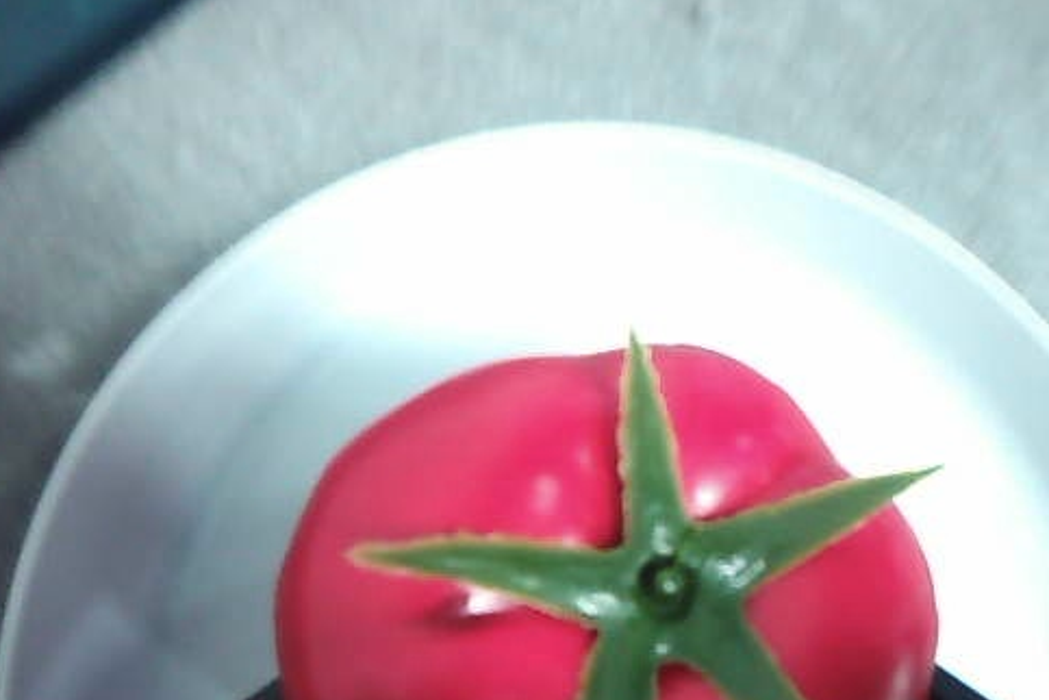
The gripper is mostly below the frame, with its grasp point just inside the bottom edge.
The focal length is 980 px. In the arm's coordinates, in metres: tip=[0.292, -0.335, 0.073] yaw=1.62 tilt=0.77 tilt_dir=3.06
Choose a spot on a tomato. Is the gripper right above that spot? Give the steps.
Tomato: pixel (598, 664)
Spot straight below the gripper: (621, 684)
Gap right in the image: about -0.005 m
Gap up in the image: about -0.002 m
Image right, in the arm's axes = (cos(yaw), sin(yaw)) = (cos(1.62), sin(1.62)) = (-0.049, 0.999)
Image up, in the arm's axes = (-sin(yaw), cos(yaw)) = (-0.999, -0.049)
Move = gap right * image right + gap up * image up = -0.005 * (-0.049, 0.999) + (-0.002) * (-0.999, -0.049) = (0.002, -0.005) m
New position = tip + move = (0.292, -0.335) + (0.002, -0.005) = (0.294, -0.340) m
Length of the move = sqrt(0.002^2 + (-0.005)^2) = 0.005 m
Lined up (within 0.02 m)? 0.005 < 0.02, so yes
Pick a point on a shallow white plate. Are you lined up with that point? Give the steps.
Shallow white plate: pixel (554, 251)
Spot straight below the gripper: (621, 684)
Gap right in the image: about -0.008 m
Gap up in the image: about 0.086 m
Image right, in the arm's axes = (cos(yaw), sin(yaw)) = (cos(1.62), sin(1.62)) = (-0.049, 0.999)
Image up, in the arm's axes = (-sin(yaw), cos(yaw)) = (-0.999, -0.049)
Move = gap right * image right + gap up * image up = -0.008 * (-0.049, 0.999) + 0.086 * (-0.999, -0.049) = (-0.086, -0.012) m
New position = tip + move = (0.292, -0.335) + (-0.086, -0.012) = (0.206, -0.347) m
Length of the move = sqrt((-0.086)^2 + (-0.012)^2) = 0.087 m
Lined up (within 0.02 m)? 0.087 >= 0.02, so no
